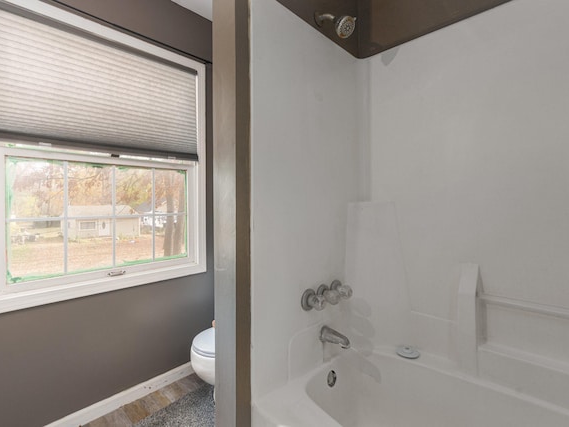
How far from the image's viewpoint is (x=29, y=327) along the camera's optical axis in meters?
1.38

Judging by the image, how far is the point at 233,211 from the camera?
0.90 meters

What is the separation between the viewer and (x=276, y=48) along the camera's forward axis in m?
1.01

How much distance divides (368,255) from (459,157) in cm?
61

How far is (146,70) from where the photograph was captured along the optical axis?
178 centimetres

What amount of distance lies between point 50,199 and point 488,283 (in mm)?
2260

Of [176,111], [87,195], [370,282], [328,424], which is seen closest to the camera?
[328,424]

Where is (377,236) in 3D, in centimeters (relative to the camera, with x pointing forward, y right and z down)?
(138, 48, 12)

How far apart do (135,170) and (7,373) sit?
126cm

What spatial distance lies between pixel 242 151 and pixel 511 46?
115 centimetres

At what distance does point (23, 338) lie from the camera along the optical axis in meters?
1.36

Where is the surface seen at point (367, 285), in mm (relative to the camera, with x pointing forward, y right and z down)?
(1389, 430, 373)

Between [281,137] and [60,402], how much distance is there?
185cm

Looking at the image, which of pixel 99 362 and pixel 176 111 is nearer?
pixel 99 362

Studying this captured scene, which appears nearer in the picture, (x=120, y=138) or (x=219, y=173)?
(x=219, y=173)

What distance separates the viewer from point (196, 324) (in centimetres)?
204

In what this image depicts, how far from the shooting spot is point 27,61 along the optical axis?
4.49ft

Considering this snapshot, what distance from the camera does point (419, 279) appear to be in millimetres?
1299

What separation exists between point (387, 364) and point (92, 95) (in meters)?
2.17

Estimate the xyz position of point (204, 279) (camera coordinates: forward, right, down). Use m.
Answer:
(2.11, -0.63, 0.52)

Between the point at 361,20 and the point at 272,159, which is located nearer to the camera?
the point at 272,159

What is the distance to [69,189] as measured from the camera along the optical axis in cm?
158

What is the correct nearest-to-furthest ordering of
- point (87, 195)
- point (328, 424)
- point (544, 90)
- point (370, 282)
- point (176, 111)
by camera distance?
point (328, 424) < point (544, 90) < point (370, 282) < point (87, 195) < point (176, 111)
